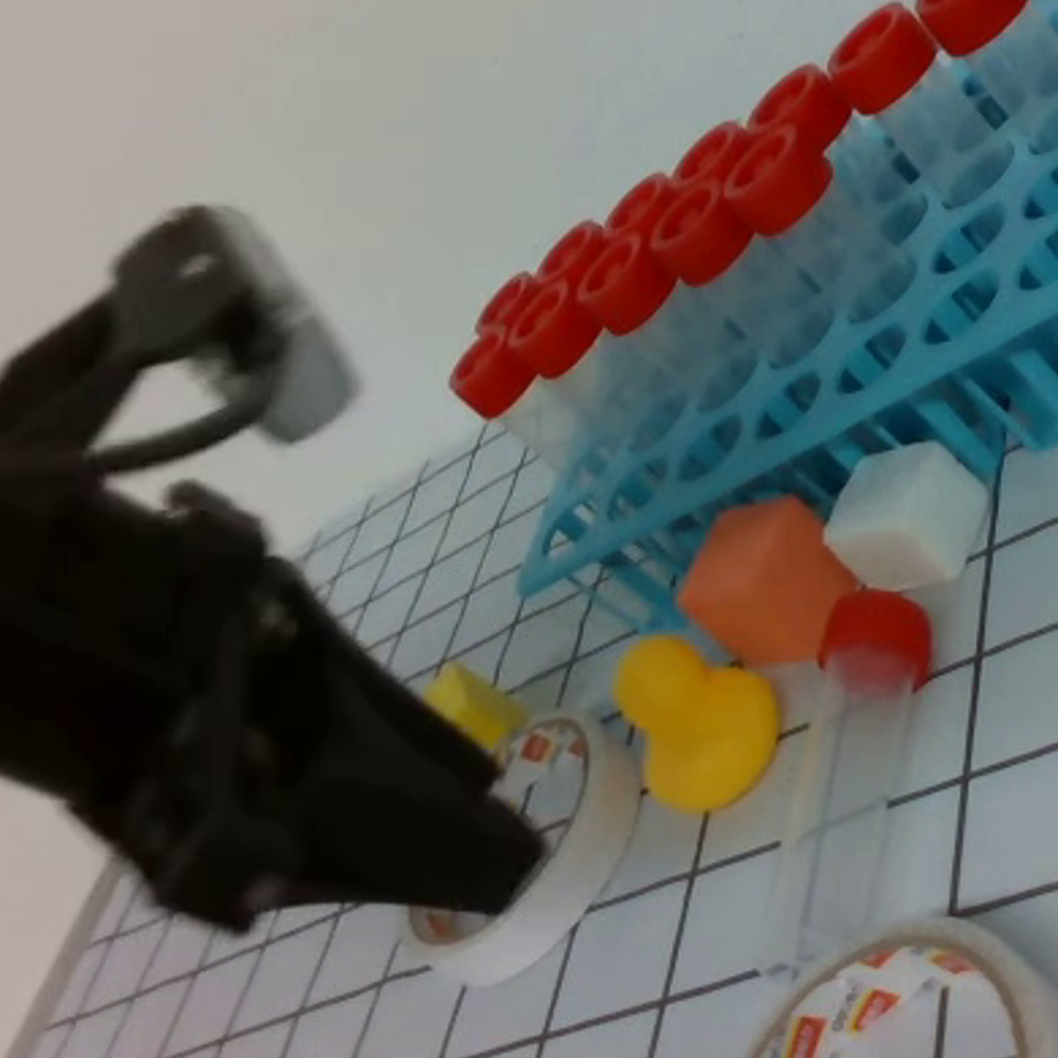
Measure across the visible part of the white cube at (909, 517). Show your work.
Real span ≈ 3.9 cm
Opposite edges: (844, 489), (976, 547)
Span in pixels = √((976 - 844)² + (547 - 489)²) = 144 px
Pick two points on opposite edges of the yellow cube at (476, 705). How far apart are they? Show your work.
Real span ≈ 3.3 cm
Opposite edges: (438, 675), (512, 734)
Span in pixels = √((512 - 438)² + (734 - 675)²) = 95 px
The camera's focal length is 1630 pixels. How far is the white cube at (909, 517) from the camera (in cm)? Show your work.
Depth = focal length × real span / span in pixels = 1630 × 3.9 / 144 = 44.1 cm
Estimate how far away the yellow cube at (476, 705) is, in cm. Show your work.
Depth = focal length × real span / span in pixels = 1630 × 3.3 / 95 = 56.6 cm
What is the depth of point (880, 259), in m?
0.455
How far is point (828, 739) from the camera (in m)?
0.428
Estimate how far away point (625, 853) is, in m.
0.467
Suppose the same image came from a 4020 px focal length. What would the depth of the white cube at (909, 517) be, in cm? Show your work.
Depth = focal length × real span / span in pixels = 4020 × 3.9 / 144 = 108.9 cm
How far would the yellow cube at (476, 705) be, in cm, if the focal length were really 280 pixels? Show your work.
Depth = focal length × real span / span in pixels = 280 × 3.3 / 95 = 9.7 cm
